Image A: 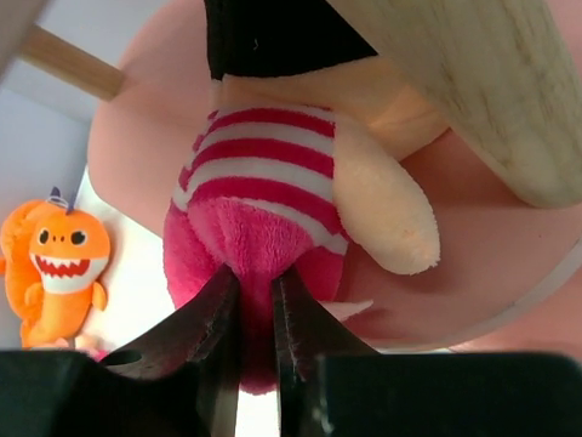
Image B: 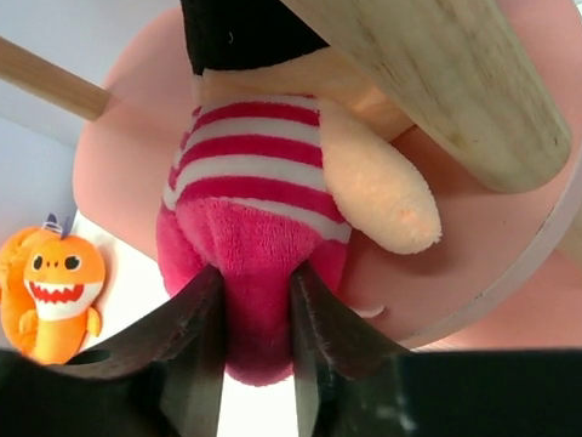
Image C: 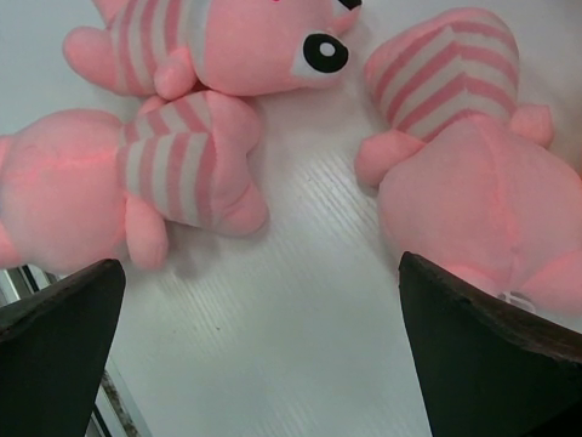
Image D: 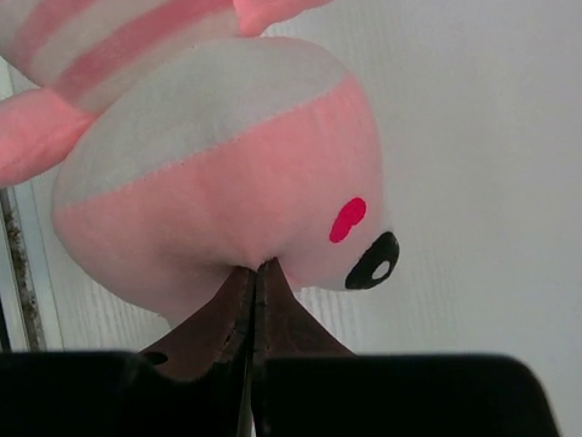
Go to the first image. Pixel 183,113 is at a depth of 315 mm.
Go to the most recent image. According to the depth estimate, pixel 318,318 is 274 mm from the camera.
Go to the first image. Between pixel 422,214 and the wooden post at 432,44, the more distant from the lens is pixel 422,214.
